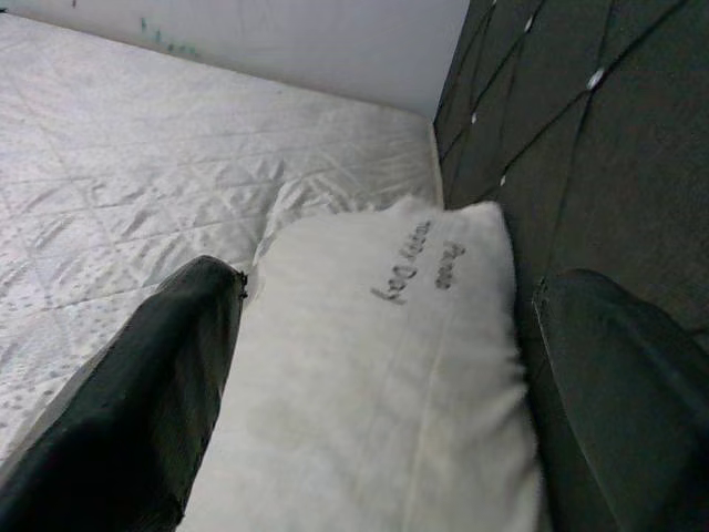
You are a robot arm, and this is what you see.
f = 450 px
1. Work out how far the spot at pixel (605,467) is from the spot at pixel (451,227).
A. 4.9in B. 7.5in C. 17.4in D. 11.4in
C.
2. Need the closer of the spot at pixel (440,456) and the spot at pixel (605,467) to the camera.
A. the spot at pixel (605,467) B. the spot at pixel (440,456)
A.
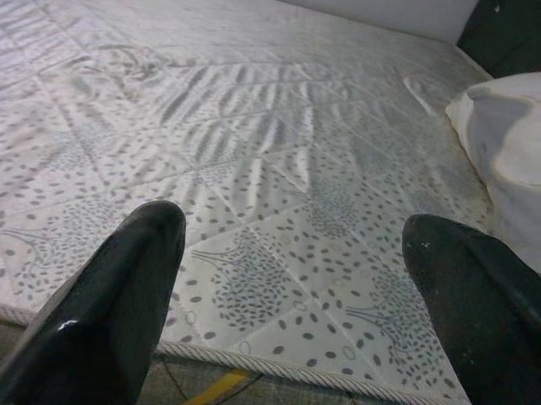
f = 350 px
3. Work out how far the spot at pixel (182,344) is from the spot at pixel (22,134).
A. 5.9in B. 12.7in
B.
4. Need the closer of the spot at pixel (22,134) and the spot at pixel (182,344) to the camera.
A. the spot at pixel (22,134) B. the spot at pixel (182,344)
B.
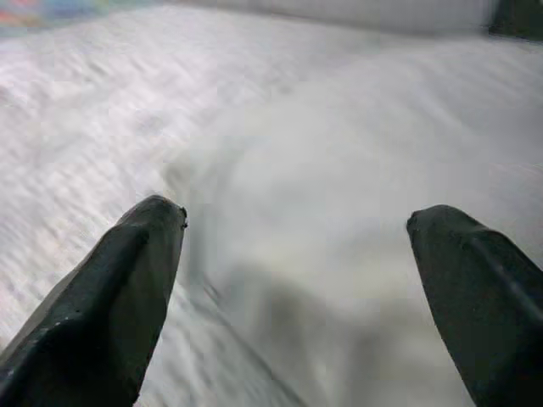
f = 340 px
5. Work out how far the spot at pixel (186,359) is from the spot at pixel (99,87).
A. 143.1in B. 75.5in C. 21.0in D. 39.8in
C.
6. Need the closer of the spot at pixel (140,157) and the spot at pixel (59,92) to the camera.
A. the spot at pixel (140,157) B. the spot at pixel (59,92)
A.
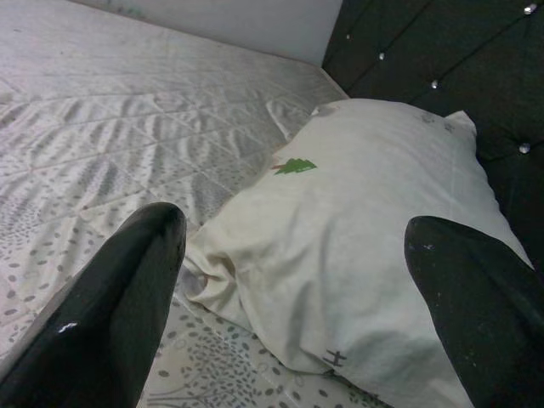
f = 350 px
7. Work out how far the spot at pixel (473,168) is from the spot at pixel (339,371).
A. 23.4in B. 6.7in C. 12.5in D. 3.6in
C.
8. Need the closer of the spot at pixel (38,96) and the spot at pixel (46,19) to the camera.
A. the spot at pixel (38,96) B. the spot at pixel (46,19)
A.
